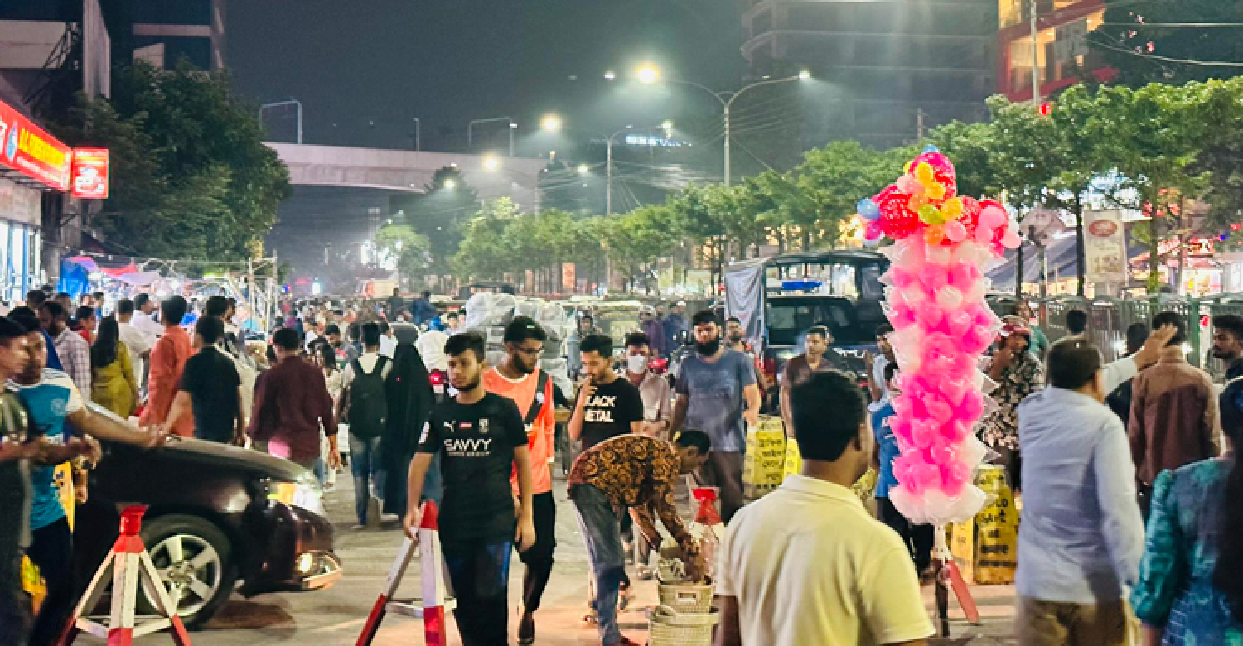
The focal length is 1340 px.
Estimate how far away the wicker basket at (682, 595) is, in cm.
709.0
